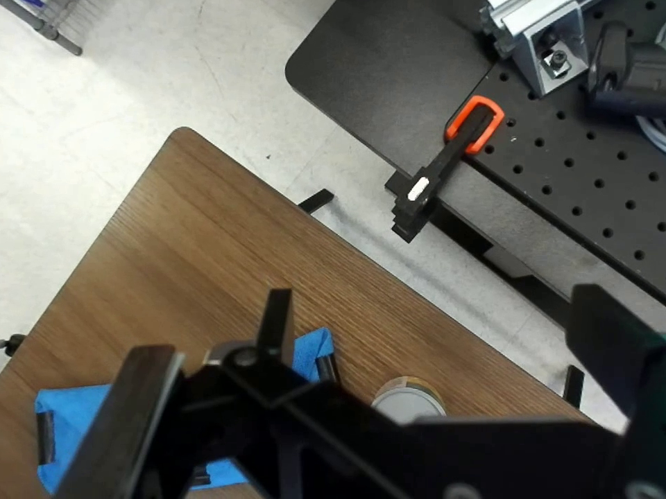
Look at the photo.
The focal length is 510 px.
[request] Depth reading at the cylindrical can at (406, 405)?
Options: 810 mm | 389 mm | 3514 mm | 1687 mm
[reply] 389 mm
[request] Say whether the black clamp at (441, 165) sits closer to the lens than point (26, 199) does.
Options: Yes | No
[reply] Yes
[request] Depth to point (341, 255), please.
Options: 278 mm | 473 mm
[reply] 473 mm
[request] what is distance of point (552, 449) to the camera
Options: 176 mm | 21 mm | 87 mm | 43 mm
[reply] 87 mm
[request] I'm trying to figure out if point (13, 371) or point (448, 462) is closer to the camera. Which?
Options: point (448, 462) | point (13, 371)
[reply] point (448, 462)
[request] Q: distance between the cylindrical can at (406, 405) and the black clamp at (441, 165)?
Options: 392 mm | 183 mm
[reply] 183 mm
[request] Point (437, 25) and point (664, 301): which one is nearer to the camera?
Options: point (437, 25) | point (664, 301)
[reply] point (664, 301)
